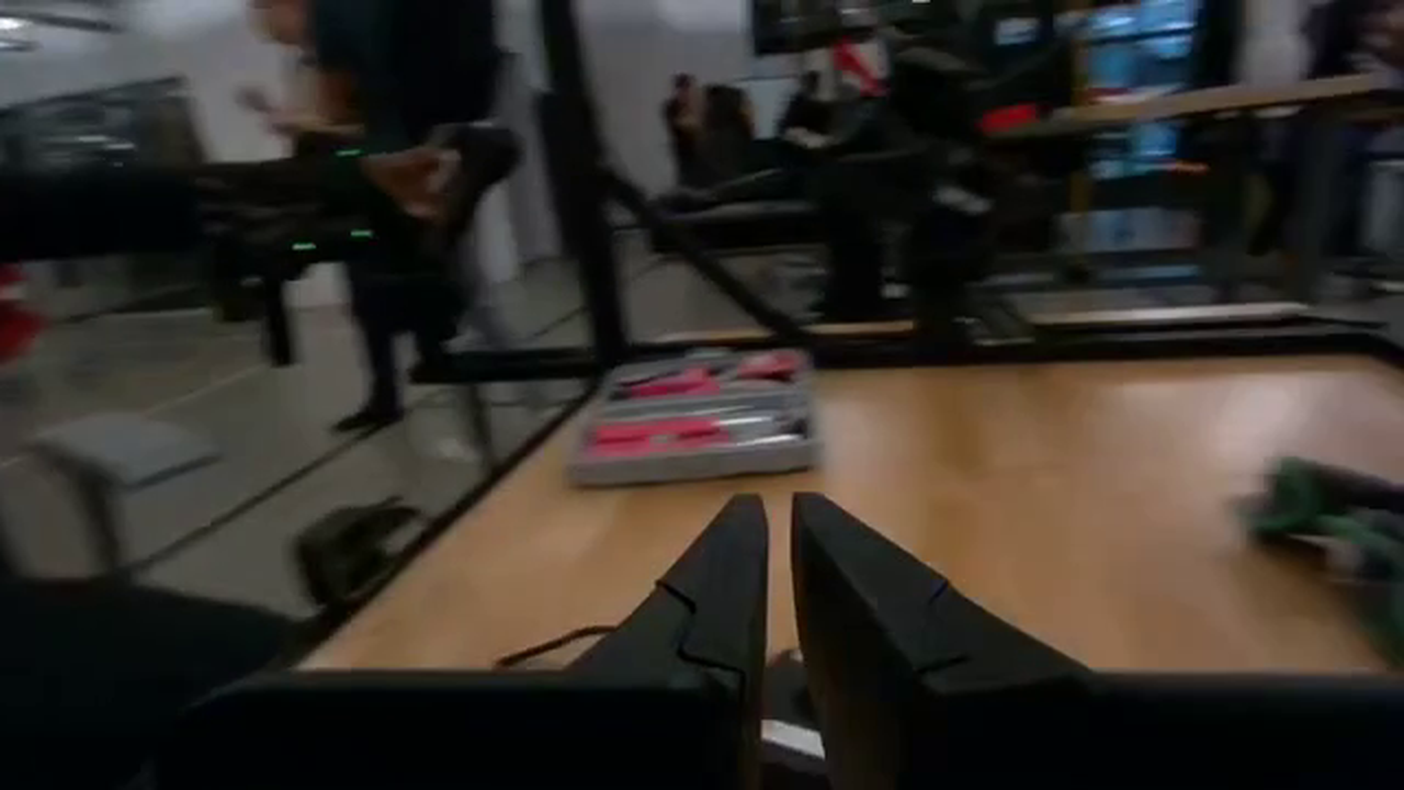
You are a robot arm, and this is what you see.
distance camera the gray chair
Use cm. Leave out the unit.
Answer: 76.2
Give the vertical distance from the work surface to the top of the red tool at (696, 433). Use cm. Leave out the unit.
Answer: 2.0
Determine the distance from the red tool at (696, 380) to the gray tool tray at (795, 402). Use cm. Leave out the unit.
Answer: 12.4
